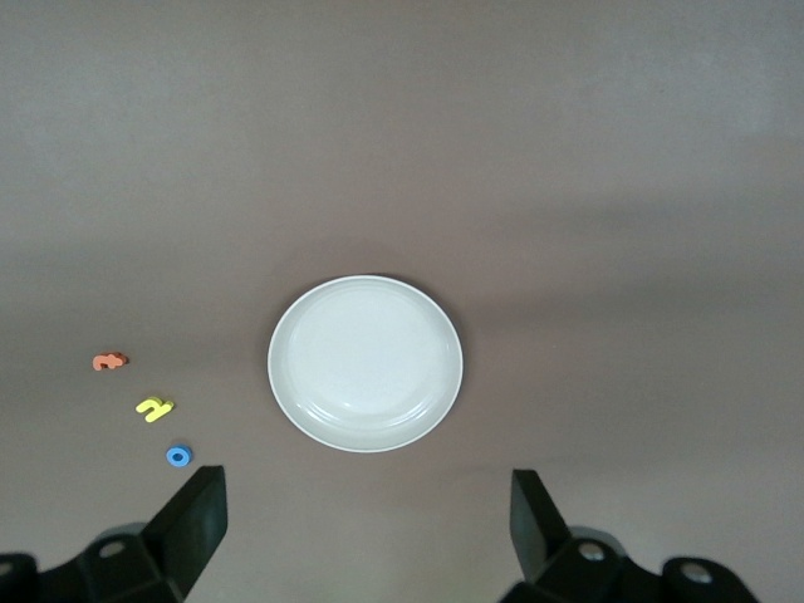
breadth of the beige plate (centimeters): 20
